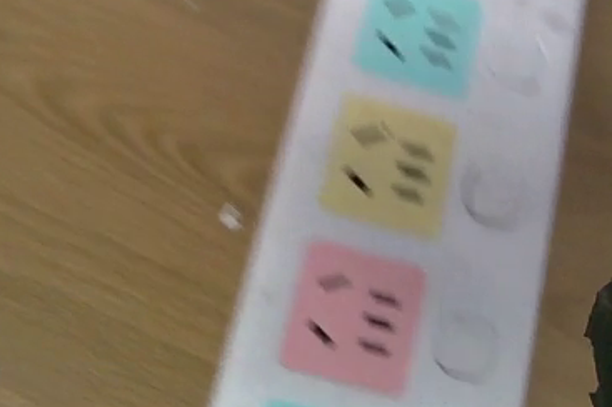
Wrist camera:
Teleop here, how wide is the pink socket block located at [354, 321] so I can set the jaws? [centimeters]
3
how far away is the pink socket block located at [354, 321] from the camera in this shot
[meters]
0.17
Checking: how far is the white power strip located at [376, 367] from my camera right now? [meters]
0.17
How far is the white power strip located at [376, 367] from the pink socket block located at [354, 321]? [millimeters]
13
